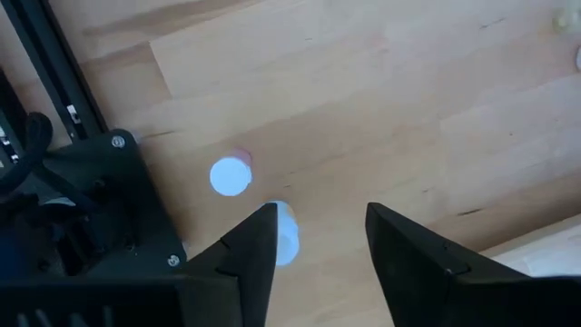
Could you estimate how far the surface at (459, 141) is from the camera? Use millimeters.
about 276 mm
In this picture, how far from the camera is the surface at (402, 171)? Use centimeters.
about 28 cm
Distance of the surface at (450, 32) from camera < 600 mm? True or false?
true
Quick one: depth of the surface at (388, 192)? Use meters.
about 0.28 m
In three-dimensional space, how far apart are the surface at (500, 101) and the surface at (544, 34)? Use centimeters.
about 7 cm
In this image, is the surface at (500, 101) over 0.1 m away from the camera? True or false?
true
